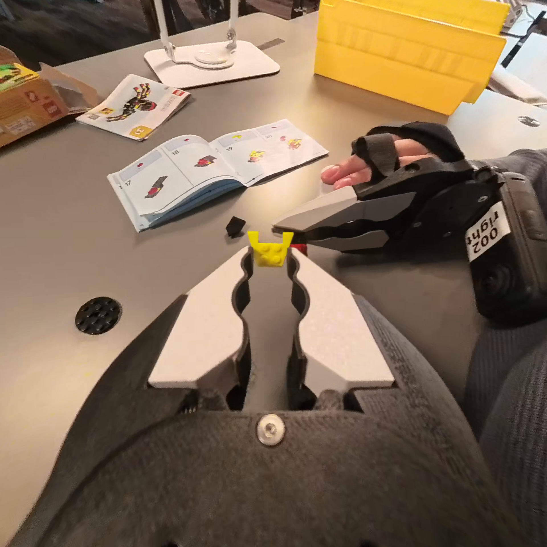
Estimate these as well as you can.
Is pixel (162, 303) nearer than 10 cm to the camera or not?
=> Nope
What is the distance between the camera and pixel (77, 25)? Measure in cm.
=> 233 cm
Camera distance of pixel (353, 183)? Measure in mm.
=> 174 mm
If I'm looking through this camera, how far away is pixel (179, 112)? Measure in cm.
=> 35 cm
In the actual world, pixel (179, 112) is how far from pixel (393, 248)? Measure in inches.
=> 15 in
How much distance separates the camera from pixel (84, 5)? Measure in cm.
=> 264 cm
